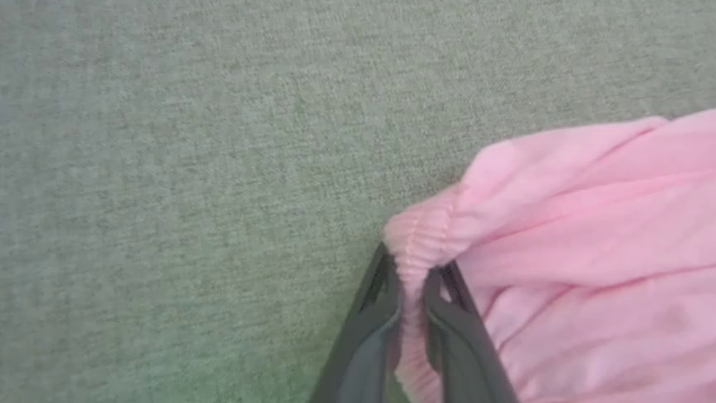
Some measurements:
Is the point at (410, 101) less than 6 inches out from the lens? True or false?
True
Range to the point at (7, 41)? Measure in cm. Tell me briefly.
The depth of the point at (7, 41) is 12.9 centimeters.
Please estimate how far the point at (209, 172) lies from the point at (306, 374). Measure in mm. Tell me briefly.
The Euclidean distance from the point at (209, 172) to the point at (306, 374) measures 59 millimeters.
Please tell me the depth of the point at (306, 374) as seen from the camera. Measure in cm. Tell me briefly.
Along the camera's viewing axis, the point at (306, 374) is 9.6 centimeters out.
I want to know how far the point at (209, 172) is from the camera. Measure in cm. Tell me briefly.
From the viewpoint of this photo, the point at (209, 172) is 11.5 centimeters away.
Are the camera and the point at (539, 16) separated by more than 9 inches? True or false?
False
